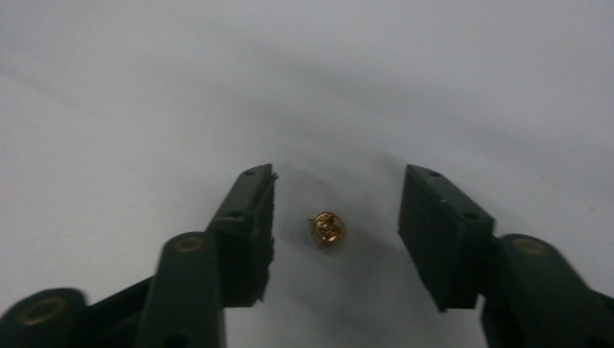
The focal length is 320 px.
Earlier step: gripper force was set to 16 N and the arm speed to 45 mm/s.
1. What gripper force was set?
16 N
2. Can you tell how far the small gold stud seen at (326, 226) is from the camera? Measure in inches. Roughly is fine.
5
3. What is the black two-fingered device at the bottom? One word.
Gripper
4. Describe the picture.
A small, shiny gold-colored object lies on a plain pale surface between the two black fingers of a gripper.
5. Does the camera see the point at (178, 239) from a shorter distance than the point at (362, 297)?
yes
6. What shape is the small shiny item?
It is roughly round.
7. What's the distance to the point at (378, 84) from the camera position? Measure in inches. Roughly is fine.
5
